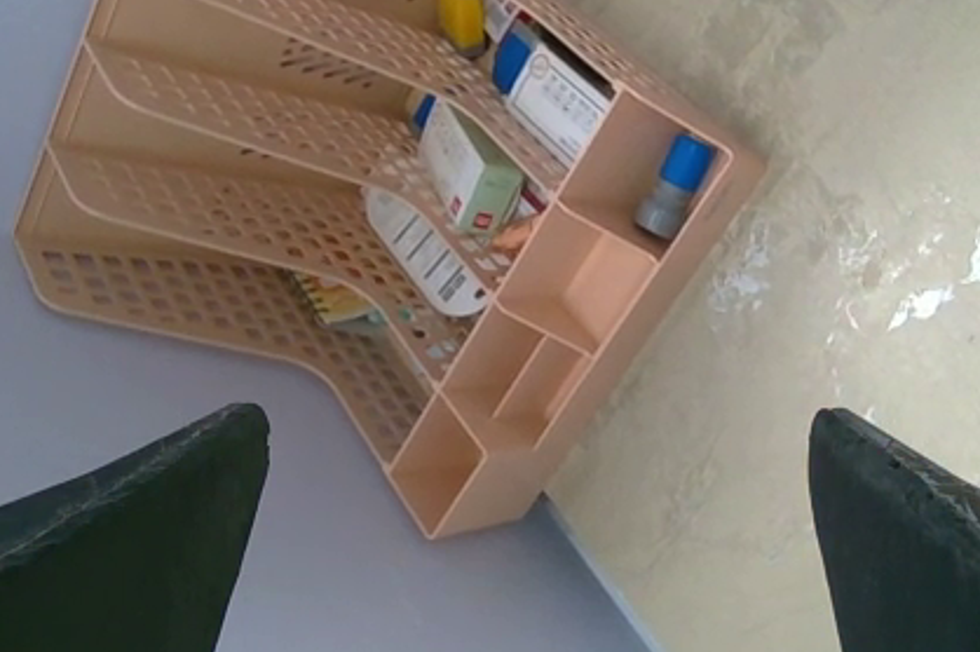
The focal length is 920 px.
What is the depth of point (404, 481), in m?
0.649
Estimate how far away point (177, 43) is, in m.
0.626
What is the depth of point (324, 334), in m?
0.747
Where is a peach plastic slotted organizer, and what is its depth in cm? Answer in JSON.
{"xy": [179, 179], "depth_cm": 67.3}
